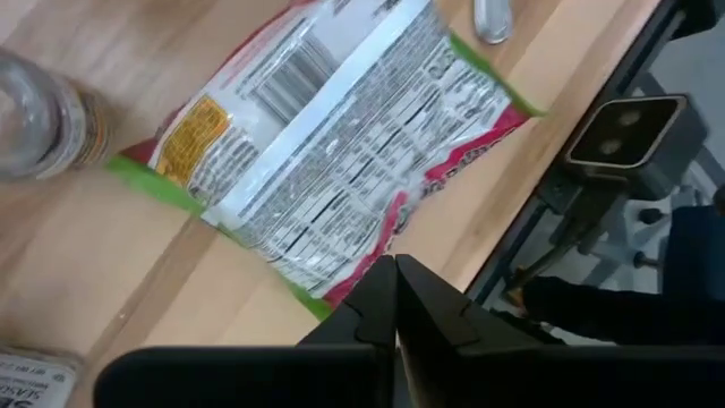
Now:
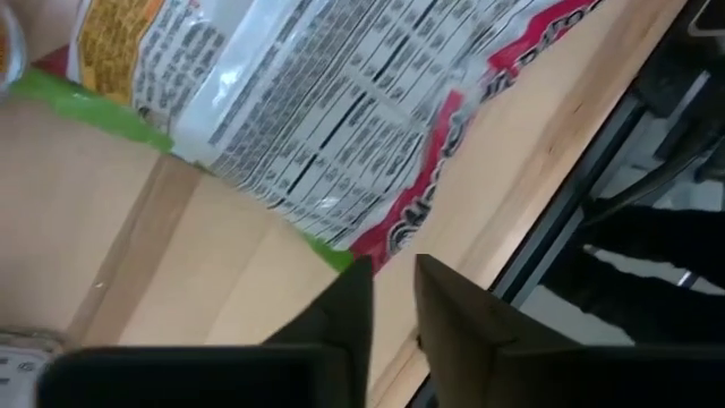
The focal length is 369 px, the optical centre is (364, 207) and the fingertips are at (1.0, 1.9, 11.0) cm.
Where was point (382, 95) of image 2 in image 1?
[354, 192]
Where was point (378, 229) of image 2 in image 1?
[345, 283]
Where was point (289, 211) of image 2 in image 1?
[284, 264]
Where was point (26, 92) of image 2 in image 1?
[111, 171]
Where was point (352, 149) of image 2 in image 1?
[332, 225]
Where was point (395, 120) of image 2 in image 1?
[362, 208]
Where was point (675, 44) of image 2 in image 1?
[560, 166]
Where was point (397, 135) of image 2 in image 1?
[362, 218]
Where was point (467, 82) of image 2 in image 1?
[410, 186]
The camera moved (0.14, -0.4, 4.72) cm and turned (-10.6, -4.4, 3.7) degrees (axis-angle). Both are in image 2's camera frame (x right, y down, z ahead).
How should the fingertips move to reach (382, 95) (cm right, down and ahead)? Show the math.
Match in image 1: (354, 192)
Lens distortion: small
Corrected for the turn = (354, 192) rotated by (10.6, 4.4, -3.7) degrees = (379, 122)
Shift in y = 122 - 95 = 27 px
Pixels from centre = 122 - 207 = -85 px
Depth = (focal length * move down - pixels from centre * move ahead) / shift = (369 * (-0.4) - (-85) * 4.72) / 27 = (-147.6 - (-401.2)) / 27 = 253.6 / 27 = 9.4 cm
Right of the camera = (x - centre x) * depth / focal length = (382 - 364) * 9.4 / 369 = 0.5 cm
Down from the camera = (y - centre y) * depth / focal length = (95 - 207) * 9.4 / 369 = -2.9 cm
Offset = (right, down, depth) - fingertips = (0.5, -2.9, 9.4) - (1.0, 1.9, 11.0) = (-0.5, -4.8, -1.6) cm
Between the fingers? no
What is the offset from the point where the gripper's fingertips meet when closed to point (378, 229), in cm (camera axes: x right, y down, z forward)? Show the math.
Match in image 1: (345, 283)
Lens distortion: small
Corrected for the turn = (345, 283) rotated by (10.6, 4.4, -3.7) degrees = (376, 214)
Shift in y = 214 - 229 = -15 px
Pixels from centre = 214 - 207 = 7 px
Depth = (focal length * move down - pixels from centre * move ahead) / shift = (369 * (-0.4) - 7 * 4.72) / (-15) = (-147.6 - 33.04) / (-15) = -180.64 / (-15) = 12.0 cm
Right of the camera = (x - centre x) * depth / focal length = (378 - 364) * 12.0 / 369 = 0.5 cm
Down from the camera = (y - centre y) * depth / focal length = (229 - 207) * 12.0 / 369 = 0.7 cm
Offset = (right, down, depth) - fingertips = (0.5, 0.7, 12.0) - (1.0, 1.9, 11.0) = (-0.5, -1.2, 1.0) cm
Between the fingers? maybe
